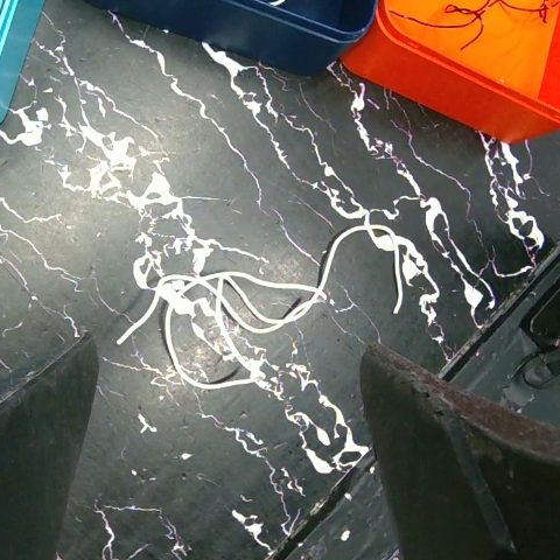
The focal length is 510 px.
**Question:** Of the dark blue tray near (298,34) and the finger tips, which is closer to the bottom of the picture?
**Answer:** the finger tips

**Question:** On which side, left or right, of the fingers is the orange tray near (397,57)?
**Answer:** right

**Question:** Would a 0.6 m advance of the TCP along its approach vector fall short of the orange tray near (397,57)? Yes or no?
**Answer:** no

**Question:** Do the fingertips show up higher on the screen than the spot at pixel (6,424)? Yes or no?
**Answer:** yes

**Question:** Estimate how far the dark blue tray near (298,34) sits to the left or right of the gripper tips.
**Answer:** 0.042 m to the right

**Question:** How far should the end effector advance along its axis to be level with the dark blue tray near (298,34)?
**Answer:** 0.229 m

